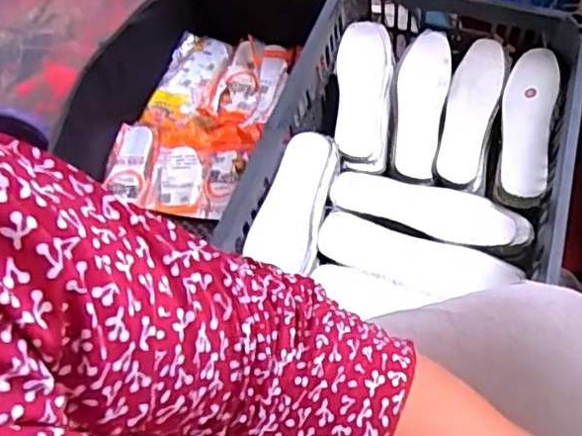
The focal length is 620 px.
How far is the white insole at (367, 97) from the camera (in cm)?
82.6
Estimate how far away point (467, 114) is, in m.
0.80
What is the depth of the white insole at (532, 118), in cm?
78.5
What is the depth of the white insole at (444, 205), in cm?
73.9
